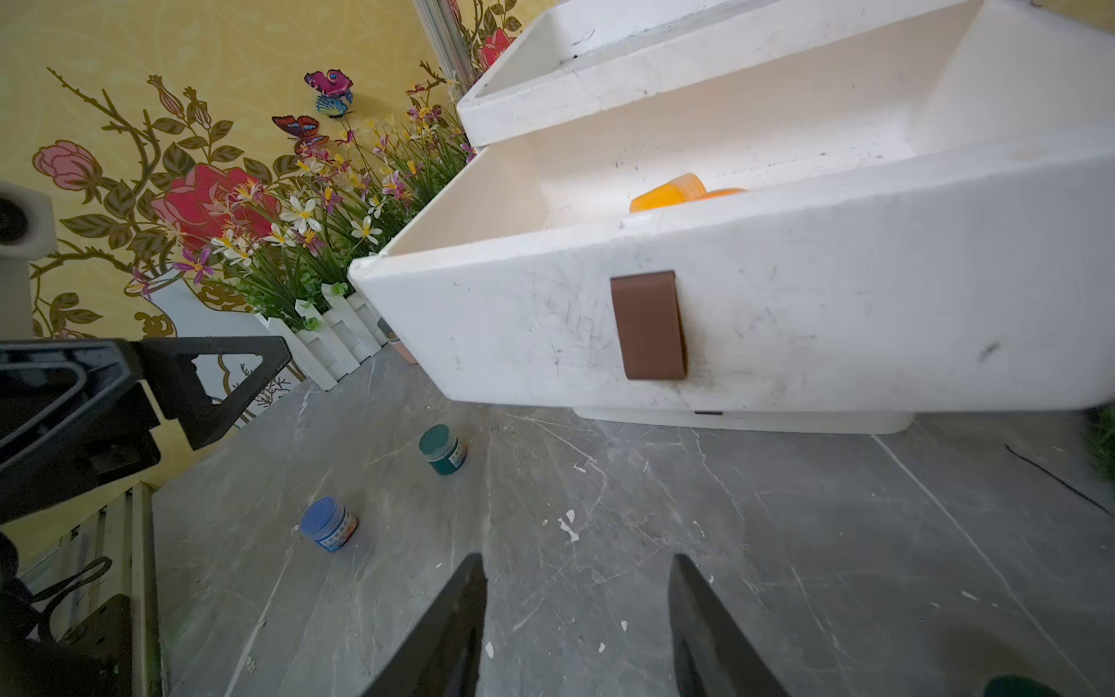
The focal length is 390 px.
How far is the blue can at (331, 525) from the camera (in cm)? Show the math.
Real size ≈ 4.3 cm
Edges: (307, 508), (348, 538)
Apparent size = √((348 − 307)² + (538 − 508)²) = 51 px
Depth = focal length × real size ÷ apparent size = 390 × 4.3 ÷ 51 = 32.9 cm
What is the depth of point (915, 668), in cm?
19.2
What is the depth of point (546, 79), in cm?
22.0
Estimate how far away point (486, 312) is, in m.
0.156
